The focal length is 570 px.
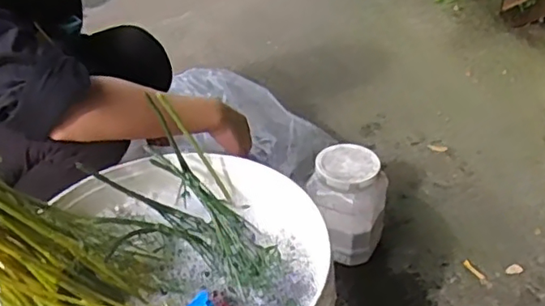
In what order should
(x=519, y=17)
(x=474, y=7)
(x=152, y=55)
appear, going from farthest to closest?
(x=474, y=7) → (x=519, y=17) → (x=152, y=55)

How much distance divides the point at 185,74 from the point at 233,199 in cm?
79.4

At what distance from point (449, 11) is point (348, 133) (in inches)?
31.01

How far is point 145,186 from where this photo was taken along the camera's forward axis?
689 millimetres

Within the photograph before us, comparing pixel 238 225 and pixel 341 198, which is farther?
pixel 341 198

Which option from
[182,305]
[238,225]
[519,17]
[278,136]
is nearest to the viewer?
[182,305]

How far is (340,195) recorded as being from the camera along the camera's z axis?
900mm

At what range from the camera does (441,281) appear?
0.936m

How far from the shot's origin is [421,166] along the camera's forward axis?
46.40 inches

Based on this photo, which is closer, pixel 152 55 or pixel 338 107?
pixel 152 55

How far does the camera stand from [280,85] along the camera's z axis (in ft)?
4.981

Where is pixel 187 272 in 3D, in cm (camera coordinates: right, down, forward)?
(-8.5, 12.1, 57.6)

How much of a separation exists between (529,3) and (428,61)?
0.324 metres

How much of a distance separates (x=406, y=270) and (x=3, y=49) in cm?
69.0

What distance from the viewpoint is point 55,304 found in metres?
0.475

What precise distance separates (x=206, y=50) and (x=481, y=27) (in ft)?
2.758

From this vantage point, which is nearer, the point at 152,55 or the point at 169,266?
the point at 169,266

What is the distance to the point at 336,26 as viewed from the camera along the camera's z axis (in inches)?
73.28

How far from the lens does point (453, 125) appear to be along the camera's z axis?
131.9 centimetres

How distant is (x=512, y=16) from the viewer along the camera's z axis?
1.677m

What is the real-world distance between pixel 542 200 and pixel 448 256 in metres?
0.251

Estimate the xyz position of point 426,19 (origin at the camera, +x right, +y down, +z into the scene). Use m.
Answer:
(0.491, -0.427, 1.827)

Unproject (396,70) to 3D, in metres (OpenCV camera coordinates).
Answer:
(0.338, -0.225, 1.563)
